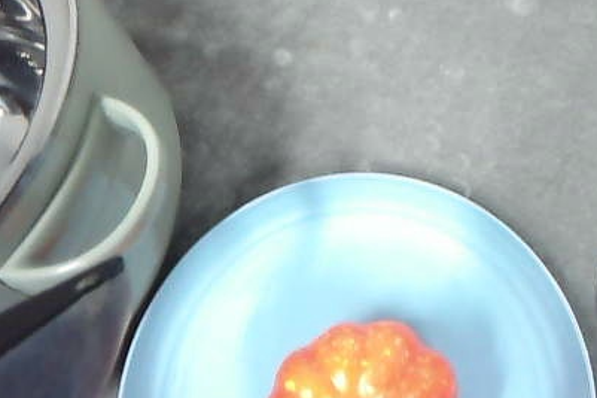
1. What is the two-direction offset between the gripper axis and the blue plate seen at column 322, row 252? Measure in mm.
22 mm to the left; 99 mm down
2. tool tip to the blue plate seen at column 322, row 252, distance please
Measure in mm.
205 mm
